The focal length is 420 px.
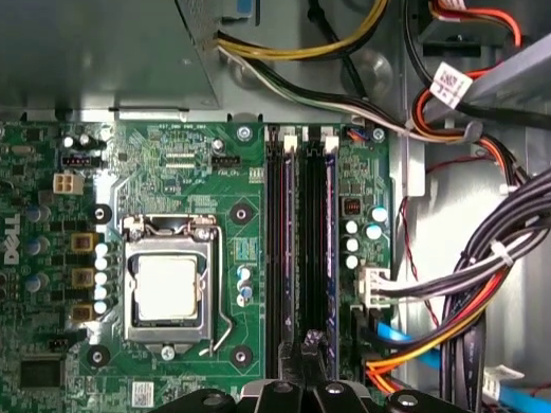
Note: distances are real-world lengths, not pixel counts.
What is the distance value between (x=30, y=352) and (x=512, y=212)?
245mm

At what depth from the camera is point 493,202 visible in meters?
0.246

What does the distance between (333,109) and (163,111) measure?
0.093m

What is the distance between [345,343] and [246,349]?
0.052m

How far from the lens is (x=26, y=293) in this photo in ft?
0.724

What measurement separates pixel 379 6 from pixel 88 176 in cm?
16.9

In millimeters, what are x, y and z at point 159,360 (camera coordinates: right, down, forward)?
(-61, 81, 222)

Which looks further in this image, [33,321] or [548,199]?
[33,321]

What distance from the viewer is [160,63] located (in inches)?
6.30

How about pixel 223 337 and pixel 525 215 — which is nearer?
pixel 525 215

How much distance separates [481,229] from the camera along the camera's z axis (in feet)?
0.600

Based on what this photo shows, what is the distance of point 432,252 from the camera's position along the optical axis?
24.3 centimetres

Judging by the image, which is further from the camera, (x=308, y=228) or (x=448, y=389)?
(x=308, y=228)

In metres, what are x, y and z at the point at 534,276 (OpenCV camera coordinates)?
(0.155, 0.042, 0.249)

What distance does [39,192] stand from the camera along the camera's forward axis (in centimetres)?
21.8

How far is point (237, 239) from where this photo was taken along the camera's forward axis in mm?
225

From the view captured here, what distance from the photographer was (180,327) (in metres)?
0.218
